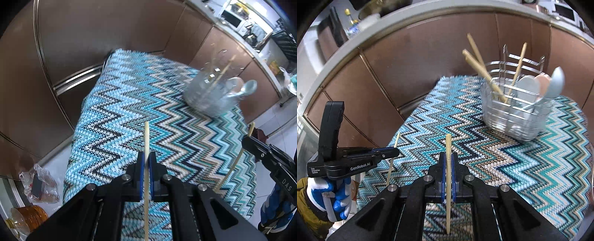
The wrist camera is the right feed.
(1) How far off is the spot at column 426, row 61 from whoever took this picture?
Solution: 37.8 centimetres
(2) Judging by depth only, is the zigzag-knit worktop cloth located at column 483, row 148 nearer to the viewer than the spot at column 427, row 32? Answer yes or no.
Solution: yes
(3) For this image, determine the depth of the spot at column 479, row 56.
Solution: 16.0 centimetres
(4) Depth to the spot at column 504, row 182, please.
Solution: 17.3 centimetres
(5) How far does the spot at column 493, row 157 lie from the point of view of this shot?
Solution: 21.1 centimetres
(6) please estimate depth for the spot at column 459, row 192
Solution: 6.8 centimetres
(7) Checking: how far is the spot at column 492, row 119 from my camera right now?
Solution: 22.3 centimetres
